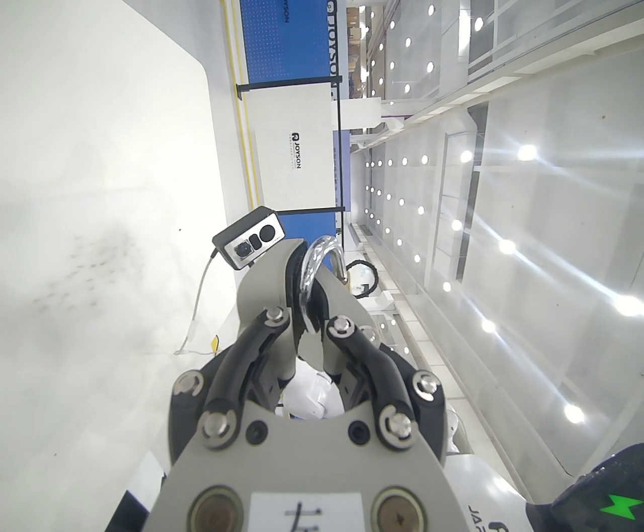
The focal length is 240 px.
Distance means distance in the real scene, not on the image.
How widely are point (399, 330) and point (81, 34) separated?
7.416 metres

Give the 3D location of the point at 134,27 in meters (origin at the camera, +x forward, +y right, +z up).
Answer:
(0.298, -0.249, 0.331)

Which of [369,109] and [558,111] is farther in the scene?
[369,109]

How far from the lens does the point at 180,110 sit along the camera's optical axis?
425 mm

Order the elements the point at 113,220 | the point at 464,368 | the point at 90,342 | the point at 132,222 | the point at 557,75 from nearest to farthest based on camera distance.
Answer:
the point at 90,342 < the point at 113,220 < the point at 132,222 < the point at 557,75 < the point at 464,368

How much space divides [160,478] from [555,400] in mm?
5488

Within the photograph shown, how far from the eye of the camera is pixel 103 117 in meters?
0.264

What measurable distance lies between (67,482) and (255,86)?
3345 millimetres

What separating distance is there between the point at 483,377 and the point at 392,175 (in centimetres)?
591.7

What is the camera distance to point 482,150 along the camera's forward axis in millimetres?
4598

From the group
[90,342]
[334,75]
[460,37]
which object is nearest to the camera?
[90,342]

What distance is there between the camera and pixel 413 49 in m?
5.606

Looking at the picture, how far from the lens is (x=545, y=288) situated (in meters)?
3.696

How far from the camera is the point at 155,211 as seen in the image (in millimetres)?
361

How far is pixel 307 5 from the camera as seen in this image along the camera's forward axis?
2.313 m

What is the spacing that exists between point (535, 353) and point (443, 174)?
4.132 metres

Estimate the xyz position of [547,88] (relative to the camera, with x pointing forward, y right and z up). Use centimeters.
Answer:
(328.8, 358.9, 271.7)

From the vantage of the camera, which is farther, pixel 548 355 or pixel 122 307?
pixel 548 355

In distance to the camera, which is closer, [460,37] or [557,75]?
[557,75]

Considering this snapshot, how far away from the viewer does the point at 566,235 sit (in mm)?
3340

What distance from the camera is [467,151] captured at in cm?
492.9

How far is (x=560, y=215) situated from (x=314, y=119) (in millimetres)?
3893

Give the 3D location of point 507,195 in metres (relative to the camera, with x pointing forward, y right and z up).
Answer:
(4.213, 3.532, 1.272)
